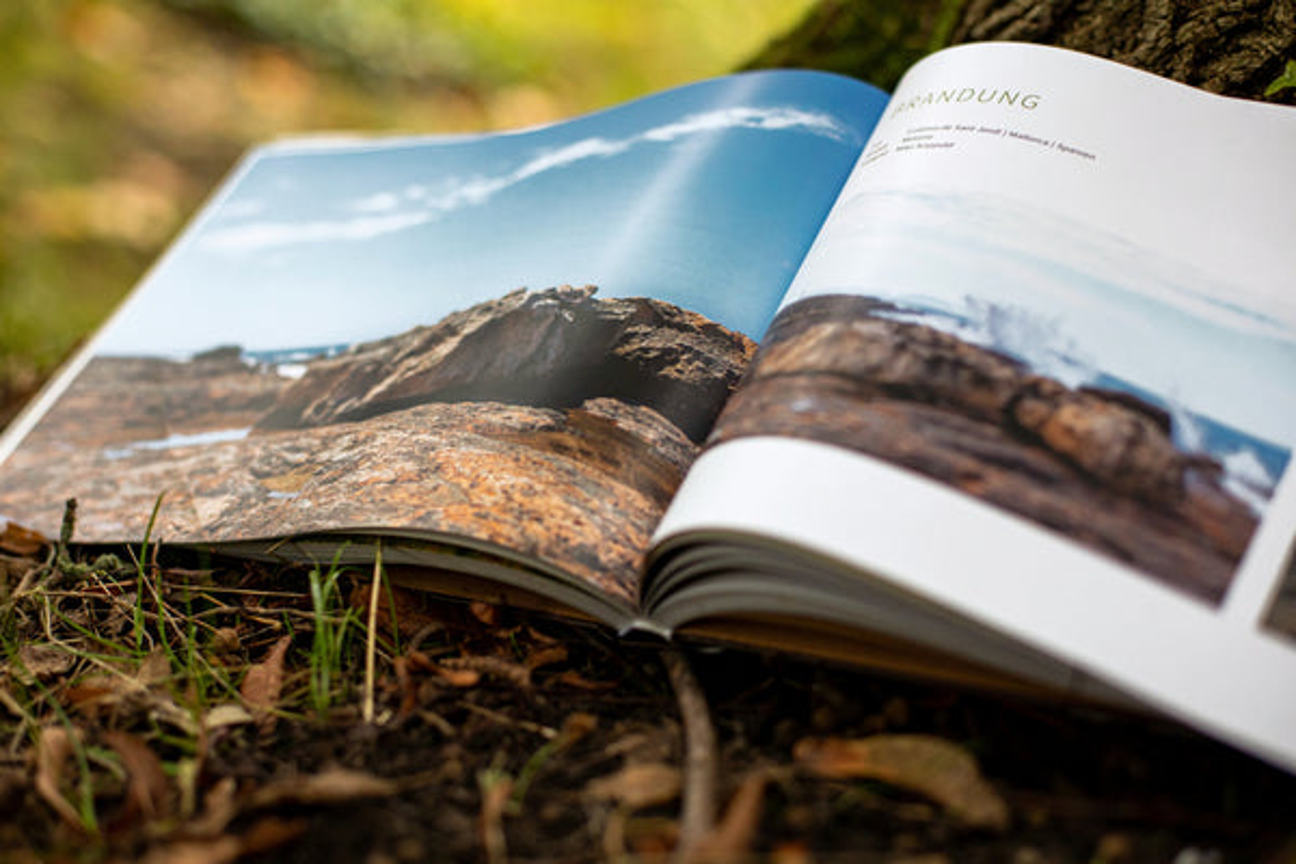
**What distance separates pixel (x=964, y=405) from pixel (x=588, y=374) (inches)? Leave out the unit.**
5.5

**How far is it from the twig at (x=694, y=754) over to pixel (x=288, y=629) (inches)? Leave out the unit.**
6.3

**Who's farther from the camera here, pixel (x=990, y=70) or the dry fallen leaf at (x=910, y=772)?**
pixel (x=990, y=70)

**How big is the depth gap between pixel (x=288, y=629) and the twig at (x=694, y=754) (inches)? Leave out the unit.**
3.0

